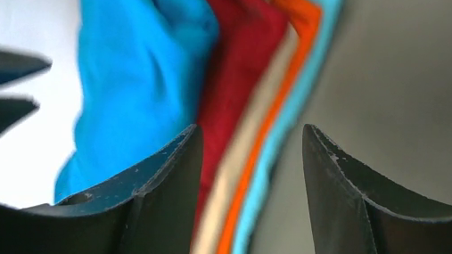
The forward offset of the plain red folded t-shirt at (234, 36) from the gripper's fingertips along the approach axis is 0.038 meters.
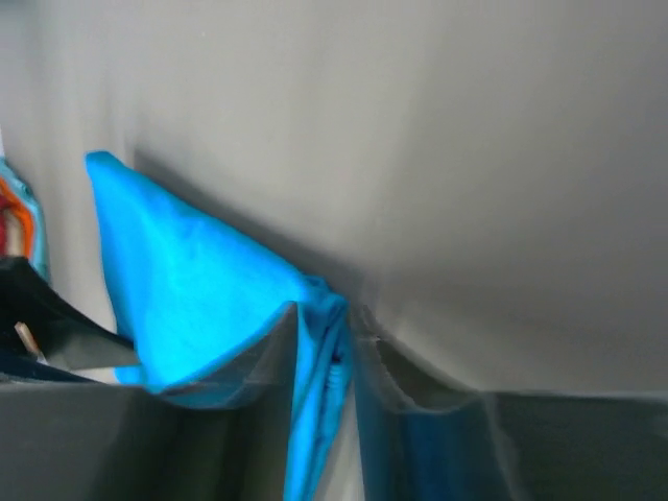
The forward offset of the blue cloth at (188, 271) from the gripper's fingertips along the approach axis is 0.043 meters.
